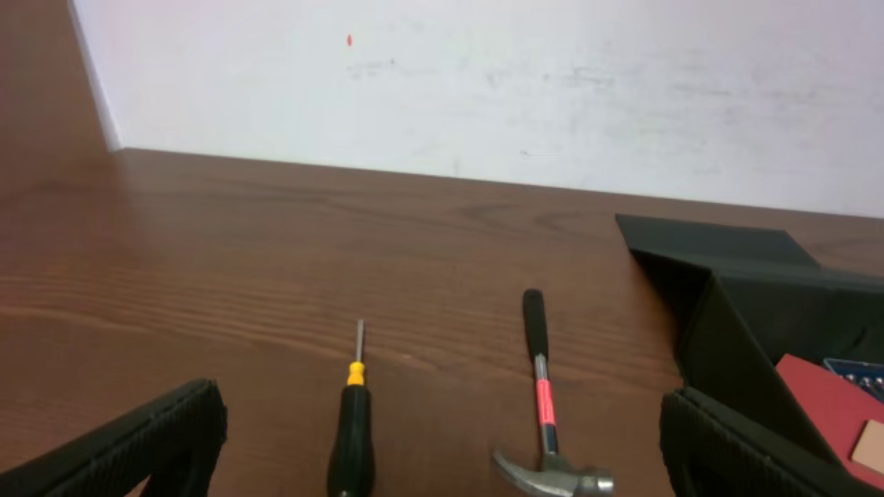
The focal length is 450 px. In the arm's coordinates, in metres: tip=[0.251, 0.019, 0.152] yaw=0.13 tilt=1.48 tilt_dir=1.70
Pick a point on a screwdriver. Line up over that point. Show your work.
Screwdriver: pixel (351, 435)
Where the gripper would land: below the image
Gap right in the image ≈ -0.046 m
Gap up in the image ≈ 0.100 m
Image right, in the arm's axes = (cos(yaw), sin(yaw)) = (cos(0.13), sin(0.13)) = (0.992, 0.130)
Image up, in the arm's axes = (-sin(yaw), cos(yaw)) = (-0.130, 0.992)
Move = gap right × image right + gap up × image up = -0.046 × (0.992, 0.130) + 0.100 × (-0.130, 0.992) = (-0.059, 0.093) m
Goal = tip + move = (0.251, 0.019) + (-0.059, 0.093) = (0.192, 0.112) m
Length of the move = √((-0.059)² + 0.093²) = 0.110 m
Already lined up (within 0.02 m)? 0.110 ≥ 0.02, so no
